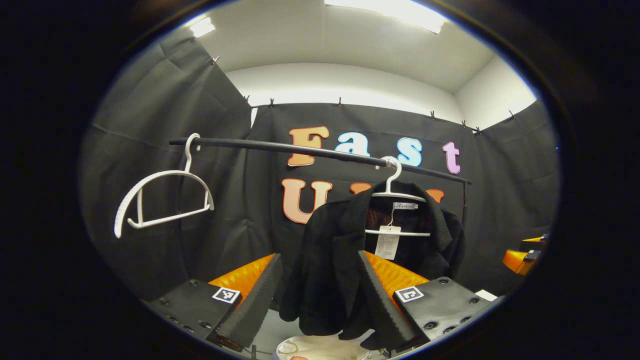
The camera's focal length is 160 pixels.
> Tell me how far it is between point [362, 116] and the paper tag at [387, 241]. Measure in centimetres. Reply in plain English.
Between point [362, 116] and the paper tag at [387, 241], the distance is 114.0 cm.
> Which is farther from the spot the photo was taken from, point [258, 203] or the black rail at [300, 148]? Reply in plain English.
Depth comparison of point [258, 203] and the black rail at [300, 148]: the farther is point [258, 203].
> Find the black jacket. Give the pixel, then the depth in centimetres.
[345, 250], 32.0 cm
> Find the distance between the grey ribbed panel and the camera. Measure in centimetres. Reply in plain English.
I can't tell, because I don't see any grey ribbed panel.
